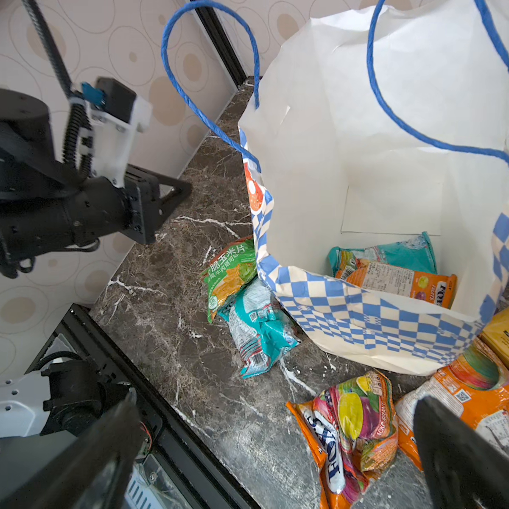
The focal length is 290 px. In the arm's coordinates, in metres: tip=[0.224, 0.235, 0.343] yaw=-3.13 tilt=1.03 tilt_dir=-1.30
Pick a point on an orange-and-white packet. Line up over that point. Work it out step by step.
Orange-and-white packet: pixel (484, 391)
Where the gripper would land: (374, 422)
Error right in the image ~ 0.113 m
Error up in the image ~ 0.027 m
Image right, in the arm's axes = (cos(yaw), sin(yaw)) = (cos(-3.13), sin(-3.13)) = (-1.000, -0.012)
Image up, in the arm's axes = (-sin(yaw), cos(yaw)) = (0.012, -1.000)
Move = error right * image right + error up * image up = 0.113 * (-1.000, -0.012) + 0.027 * (0.012, -1.000) = (-0.113, -0.028) m
New position = tip + move = (0.224, 0.235) + (-0.113, -0.028) = (0.111, 0.207) m
Length of the move = sqrt((-0.113)**2 + (-0.028)**2) = 0.116 m
Lined up before the move (within 0.02 m)? 0.116 >= 0.02, so no
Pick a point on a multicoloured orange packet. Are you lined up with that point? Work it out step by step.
Multicoloured orange packet: pixel (348, 423)
Where the gripper would land: (374, 422)
Error right in the image ~ -0.028 m
Error up in the image ~ -0.001 m
Image right, in the arm's axes = (cos(yaw), sin(yaw)) = (cos(-3.13), sin(-3.13)) = (-1.000, -0.012)
Image up, in the arm's axes = (-sin(yaw), cos(yaw)) = (0.012, -1.000)
Move = error right * image right + error up * image up = -0.028 * (-1.000, -0.012) + (-0.001) * (0.012, -1.000) = (0.028, 0.001) m
New position = tip + move = (0.224, 0.235) + (0.028, 0.001) = (0.252, 0.236) m
Length of the move = sqrt(0.028**2 + 0.001**2) = 0.028 m
Lined up (within 0.02 m)? 0.028 >= 0.02, so no
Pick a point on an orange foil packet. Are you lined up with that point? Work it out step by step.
Orange foil packet: pixel (401, 283)
Where the gripper would land: (374, 422)
Error right in the image ~ 0.057 m
Error up in the image ~ 0.148 m
Image right, in the arm's axes = (cos(yaw), sin(yaw)) = (cos(-3.13), sin(-3.13)) = (-1.000, -0.012)
Image up, in the arm's axes = (-sin(yaw), cos(yaw)) = (0.012, -1.000)
Move = error right * image right + error up * image up = 0.057 * (-1.000, -0.012) + 0.148 * (0.012, -1.000) = (-0.055, -0.149) m
New position = tip + move = (0.224, 0.235) + (-0.055, -0.149) = (0.169, 0.086) m
Length of the move = sqrt((-0.055)**2 + (-0.149)**2) = 0.159 m
Lined up (within 0.02 m)? 0.159 >= 0.02, so no
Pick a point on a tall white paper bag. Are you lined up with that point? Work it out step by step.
Tall white paper bag: pixel (378, 131)
Where the gripper would land: (374, 422)
Error right in the image ~ 0.065 m
Error up in the image ~ 0.325 m
Image right, in the arm's axes = (cos(yaw), sin(yaw)) = (cos(-3.13), sin(-3.13)) = (-1.000, -0.012)
Image up, in the arm's axes = (-sin(yaw), cos(yaw)) = (0.012, -1.000)
Move = error right * image right + error up * image up = 0.065 * (-1.000, -0.012) + 0.325 * (0.012, -1.000) = (-0.061, -0.326) m
New position = tip + move = (0.224, 0.235) + (-0.061, -0.326) = (0.163, -0.091) m
Length of the move = sqrt((-0.061)**2 + (-0.326)**2) = 0.332 m
Lined up (within 0.02 m)? 0.332 >= 0.02, so no
